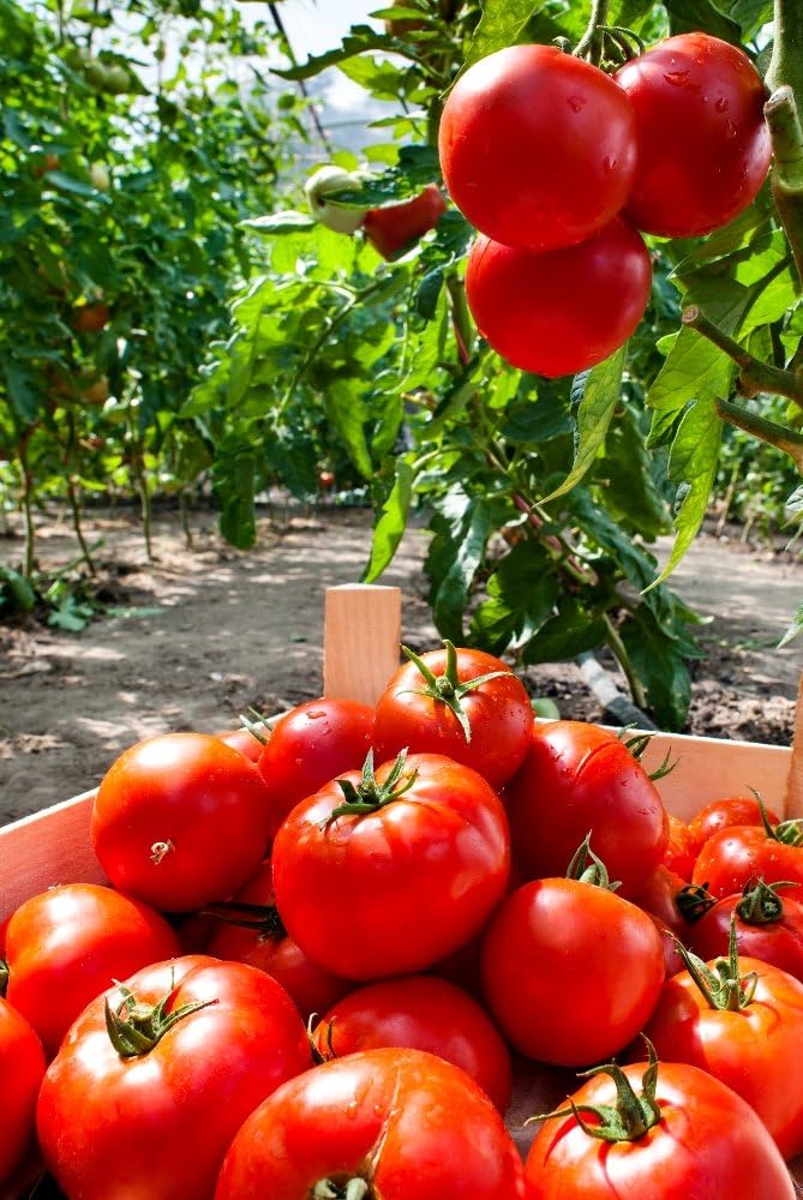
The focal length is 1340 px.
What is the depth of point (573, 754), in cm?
58.5
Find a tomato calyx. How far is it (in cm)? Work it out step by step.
Position in the image: (624, 1108)
Edge pixels: (527, 1122), (657, 1084)
Size in the image = √((657 − 527)² + (1122 − 1084)²) = 135 px
Real size ≈ 4.3 cm
Depth = focal length × real size ÷ size in the image = 1340 × 4.3 ÷ 135 = 42.7 cm
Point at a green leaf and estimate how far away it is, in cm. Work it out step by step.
Position in the image: (691, 474)
Edge pixels: (660, 582), (706, 400)
Size in the image = √((706 − 660)² + (582 − 400)²) = 188 px
Real size ≈ 7.3 cm
Depth = focal length × real size ÷ size in the image = 1340 × 7.3 ÷ 188 = 52.0 cm
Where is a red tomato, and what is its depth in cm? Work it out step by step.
Position in the image: (391, 869)
Edge pixels: (286, 927), (499, 807)
Size in the image = √((499 − 286)² + (927 − 807)²) = 244 px
Real size ≈ 9.1 cm
Depth = focal length × real size ÷ size in the image = 1340 × 9.1 ÷ 244 = 50.0 cm
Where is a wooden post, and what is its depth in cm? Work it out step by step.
Position in the image: (360, 640)
Edge pixels: (353, 699), (367, 583)
Size in the image = √((367 − 353)² + (699 − 583)²) = 117 px
Real size ≈ 6.5 cm
Depth = focal length × real size ÷ size in the image = 1340 × 6.5 ÷ 117 = 74.4 cm
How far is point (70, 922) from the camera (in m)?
0.547
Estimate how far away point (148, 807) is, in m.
0.573
